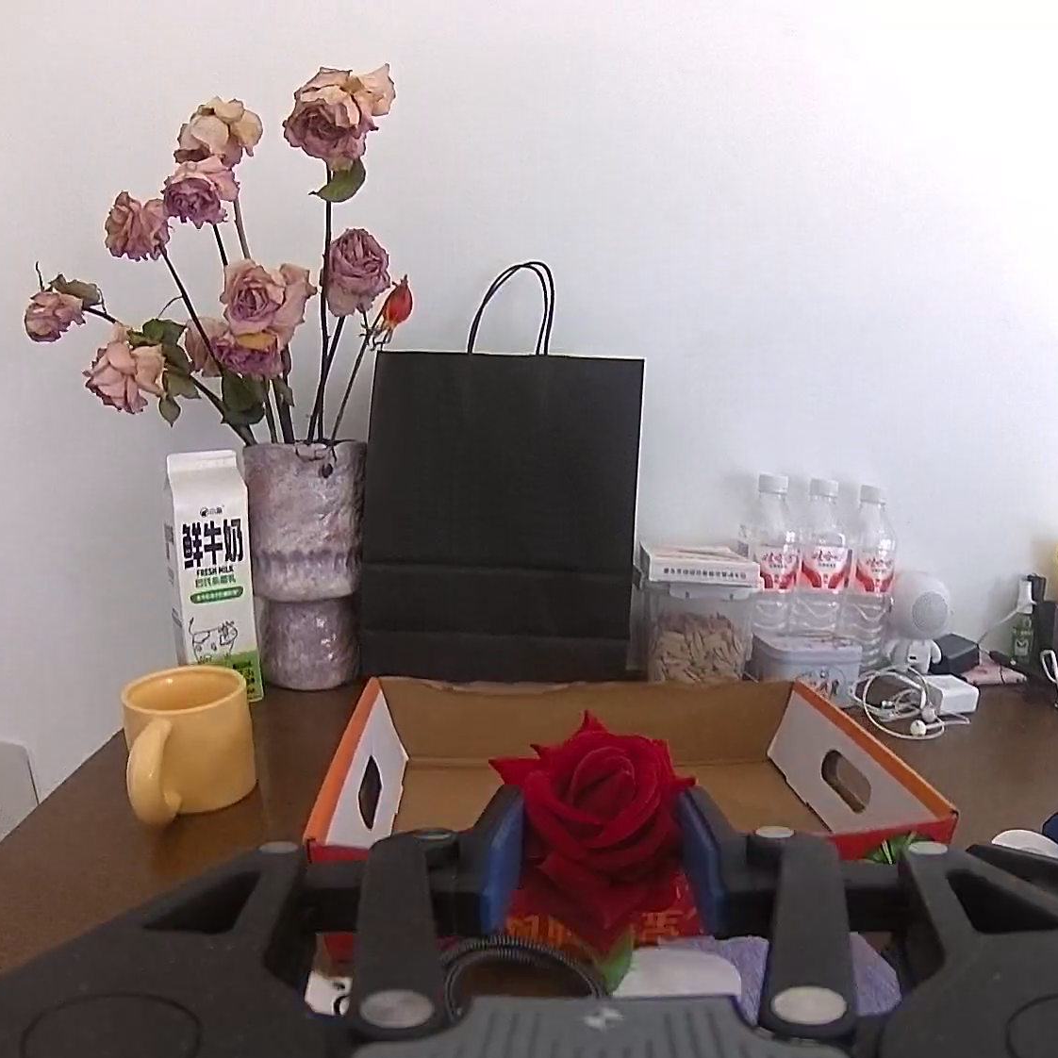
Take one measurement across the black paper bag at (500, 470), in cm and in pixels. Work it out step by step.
True span ≈ 24.8 cm
Endpoints: (367, 464), (636, 478)
Span in pixels = √((636 - 367)² + (478 - 464)²) = 269 px
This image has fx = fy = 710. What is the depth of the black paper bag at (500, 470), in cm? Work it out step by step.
Depth = focal length · true span / span in pixels = 710 · 24.8 / 269 = 65.5 cm
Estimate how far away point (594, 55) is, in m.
0.61
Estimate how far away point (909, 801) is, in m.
0.38
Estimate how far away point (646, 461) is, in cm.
74.2
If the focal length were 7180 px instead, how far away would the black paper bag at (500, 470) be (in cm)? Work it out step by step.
Depth = focal length · true span / span in pixels = 7180 · 24.8 / 269 = 661.9 cm
